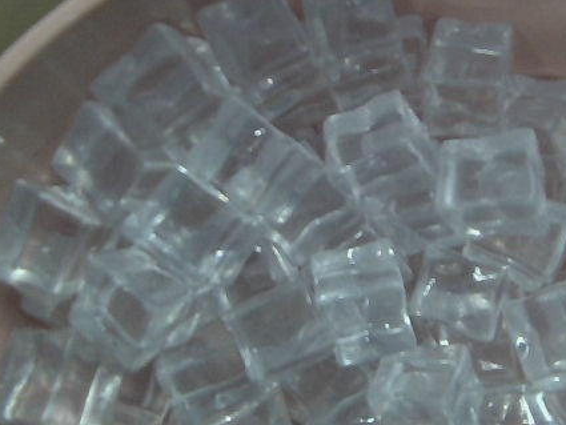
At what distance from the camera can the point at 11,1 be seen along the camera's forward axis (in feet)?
0.652

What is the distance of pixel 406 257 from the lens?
0.161 meters

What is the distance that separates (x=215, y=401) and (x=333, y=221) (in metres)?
0.054

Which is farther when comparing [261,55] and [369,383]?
[369,383]

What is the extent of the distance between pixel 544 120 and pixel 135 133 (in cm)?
10.1

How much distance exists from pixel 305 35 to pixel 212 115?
28 millimetres

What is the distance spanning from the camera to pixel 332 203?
157 millimetres

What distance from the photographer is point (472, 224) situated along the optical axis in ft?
0.518

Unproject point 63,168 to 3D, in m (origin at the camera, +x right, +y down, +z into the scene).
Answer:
(-0.047, -0.010, 0.137)

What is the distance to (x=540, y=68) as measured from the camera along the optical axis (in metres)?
0.151

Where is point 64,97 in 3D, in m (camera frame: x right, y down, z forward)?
(-0.044, -0.023, 0.127)

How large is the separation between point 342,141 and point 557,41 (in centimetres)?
5.7

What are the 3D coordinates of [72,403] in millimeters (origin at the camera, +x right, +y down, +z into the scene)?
(-50, 45, 156)

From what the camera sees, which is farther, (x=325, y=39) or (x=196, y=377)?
(x=196, y=377)

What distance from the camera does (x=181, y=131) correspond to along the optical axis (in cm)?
14.3

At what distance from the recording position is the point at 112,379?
0.523 ft

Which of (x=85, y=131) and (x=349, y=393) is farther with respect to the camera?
(x=349, y=393)

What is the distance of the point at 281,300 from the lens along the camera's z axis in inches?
6.25

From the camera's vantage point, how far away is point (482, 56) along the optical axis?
0.147m
